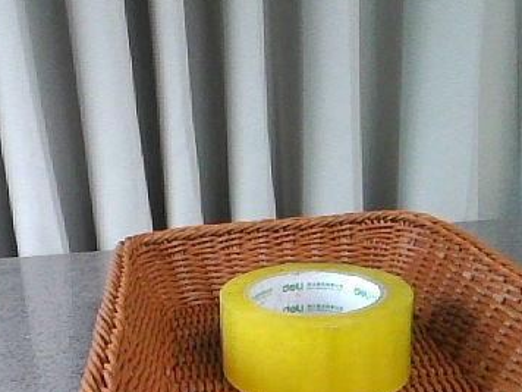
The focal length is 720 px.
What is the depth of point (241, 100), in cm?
74.2
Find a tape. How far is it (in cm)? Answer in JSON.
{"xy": [315, 332], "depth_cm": 37.5}
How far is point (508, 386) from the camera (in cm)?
38.4
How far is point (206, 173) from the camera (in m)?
0.784
